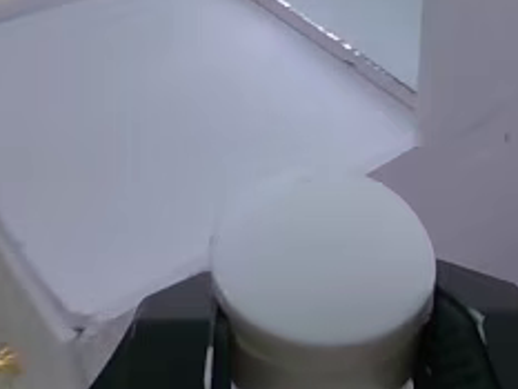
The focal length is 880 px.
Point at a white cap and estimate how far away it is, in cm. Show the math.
Pixel: (321, 267)
Edges: (235, 327), (434, 282)
Size in pixels = √((434 - 235)² + (327 - 282)²) = 204 px
Real size ≈ 2.0 cm
Depth = focal length · real size / size in pixels = 880 · 2.0 / 204 = 8.6 cm
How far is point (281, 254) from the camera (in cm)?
9.1
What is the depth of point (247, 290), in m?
0.088
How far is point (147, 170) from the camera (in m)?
0.252
